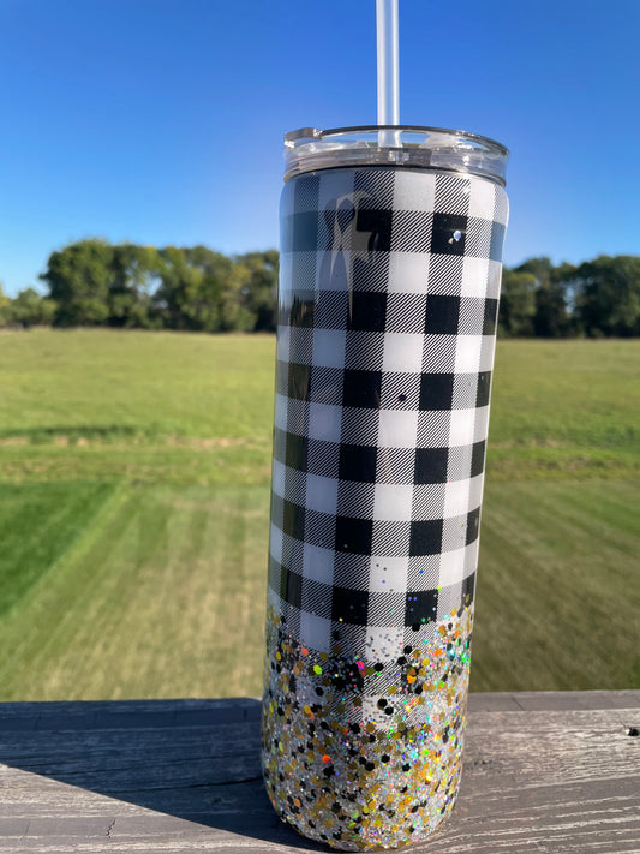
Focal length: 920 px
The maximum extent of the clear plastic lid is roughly 7.3 cm.
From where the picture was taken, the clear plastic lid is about 29.7 cm away.
